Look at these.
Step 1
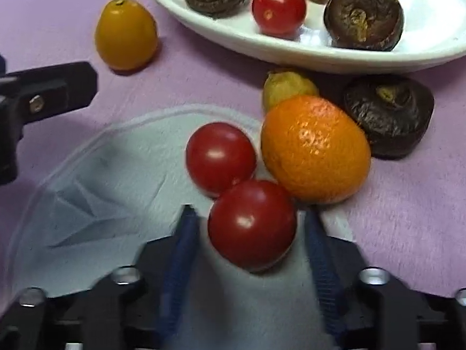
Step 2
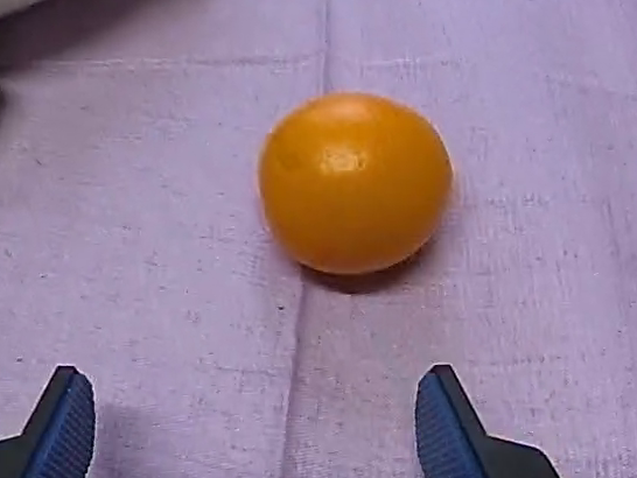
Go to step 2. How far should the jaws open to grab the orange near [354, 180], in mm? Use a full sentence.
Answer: The width of the orange near [354, 180] is 38 millimeters.
